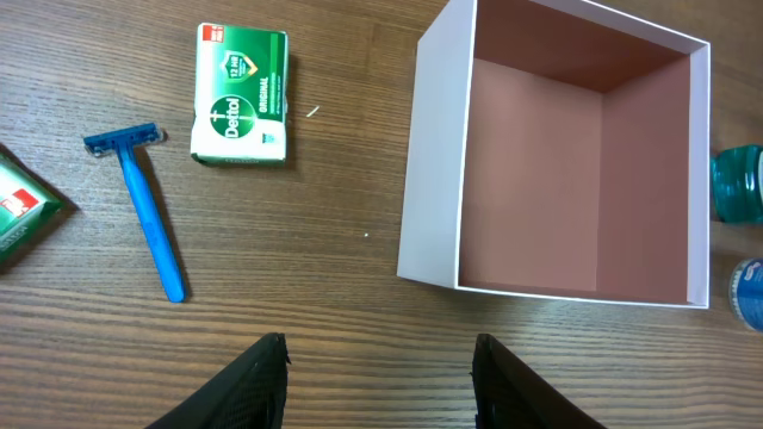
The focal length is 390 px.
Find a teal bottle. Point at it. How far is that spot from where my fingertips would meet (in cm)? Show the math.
Where the fingertips would meet: pixel (378, 352), depth: about 9.5 cm
Teal bottle: pixel (737, 165), depth: about 37.7 cm
Forward = object depth - fingertip depth = 37.7 - 9.5 = 28.2 cm
Right of the fingertips: about 35.0 cm
Down from the fingertips: about -8.4 cm
Total distance = sqrt(forward^2 + right^2 + down^2) = sqrt(28.2^2 + 35.0^2 + (-8.4)^2) = 45.7 cm
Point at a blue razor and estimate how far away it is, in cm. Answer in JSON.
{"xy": [121, 141], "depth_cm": 23.5}
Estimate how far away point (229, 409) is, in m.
0.062
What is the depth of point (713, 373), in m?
0.374
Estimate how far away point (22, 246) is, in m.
0.227
